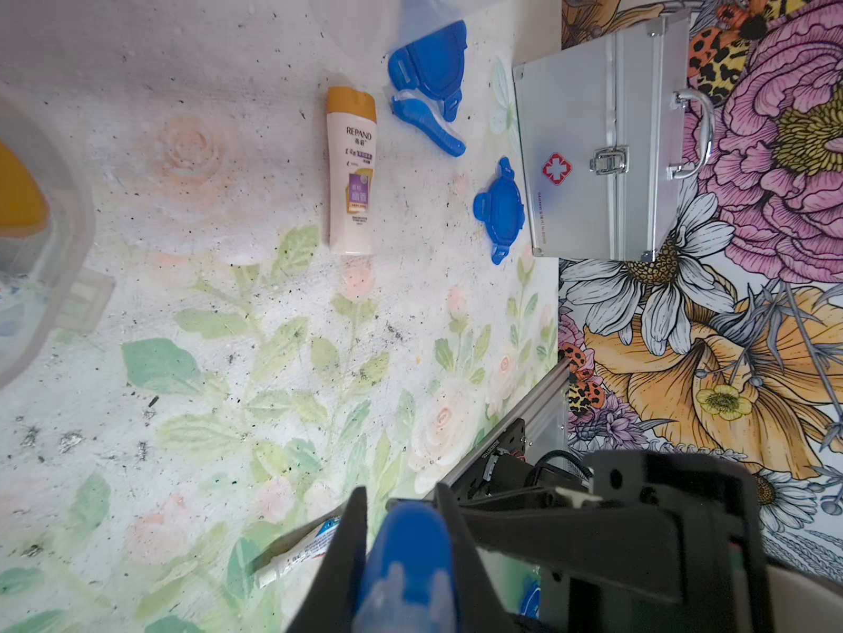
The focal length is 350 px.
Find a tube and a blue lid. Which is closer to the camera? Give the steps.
Tube: pixel (349, 104), depth ≈ 27.2 cm
Blue lid: pixel (427, 64), depth ≈ 34.2 cm
Comparison: 27.2 < 34.2
Closer to the camera: tube
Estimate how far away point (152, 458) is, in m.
0.225
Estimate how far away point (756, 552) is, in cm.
9.9
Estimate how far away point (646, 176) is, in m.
0.418
